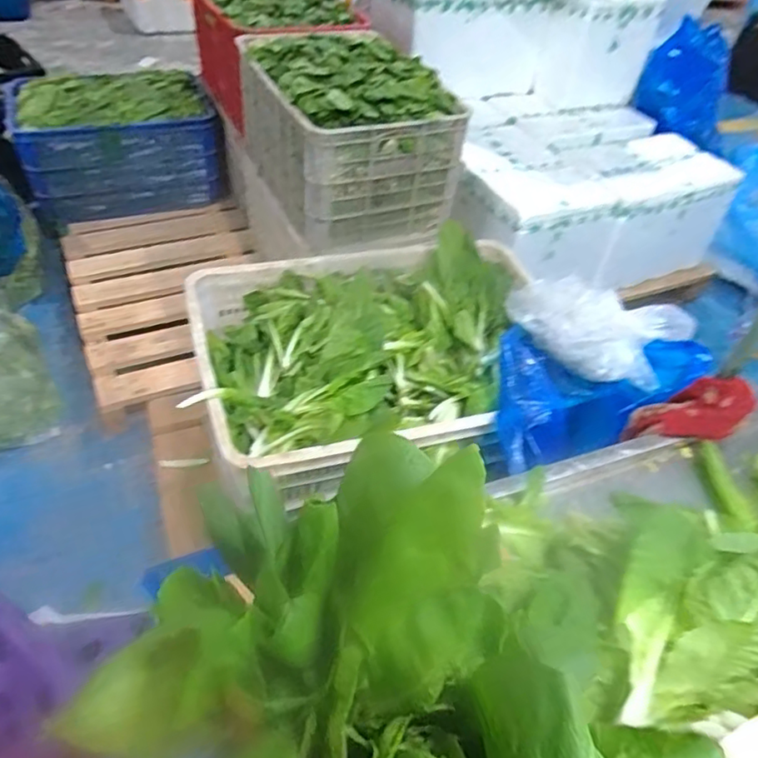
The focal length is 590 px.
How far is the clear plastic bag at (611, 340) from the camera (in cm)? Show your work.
Opposite edges: (516, 290), (688, 340)
Real size ~ 27.2 cm
Size in pixels = sqrt((688 - 516)**2 + (340 - 290)**2) = 179 px
Distance = focal length * real size / size in pixels = 590 * 27.2 / 179 = 89.7 cm
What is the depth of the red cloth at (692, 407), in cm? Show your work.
Opposite edges: (634, 412), (753, 411)
Real size ~ 13.8 cm
Size in pixels = sqrt((753 - 634)**2 + (412 - 411)**2) = 119 px
Distance = focal length * real size / size in pixels = 590 * 13.8 / 119 = 68.4 cm
